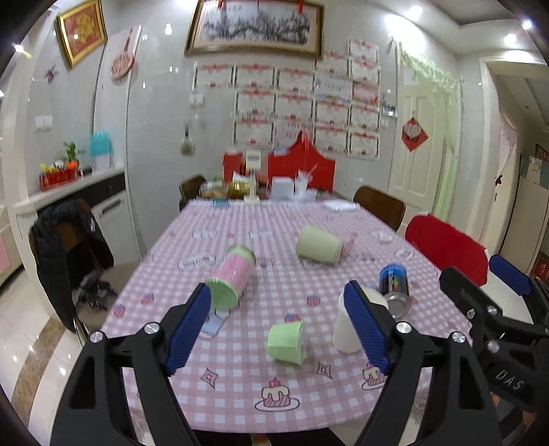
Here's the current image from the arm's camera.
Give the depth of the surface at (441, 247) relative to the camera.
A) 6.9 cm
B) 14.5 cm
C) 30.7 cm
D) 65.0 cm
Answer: D) 65.0 cm
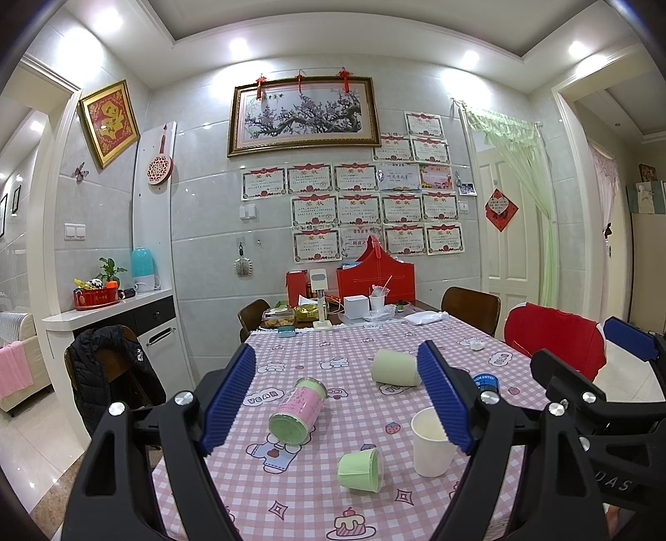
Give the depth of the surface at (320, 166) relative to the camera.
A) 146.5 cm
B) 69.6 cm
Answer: A) 146.5 cm
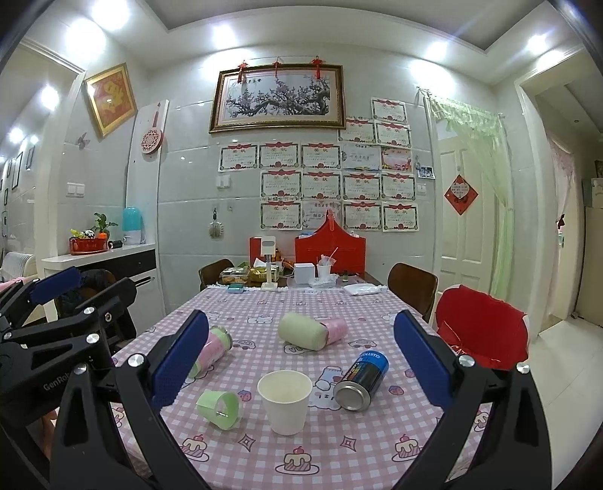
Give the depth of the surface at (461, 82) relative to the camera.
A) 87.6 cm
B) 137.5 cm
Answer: B) 137.5 cm
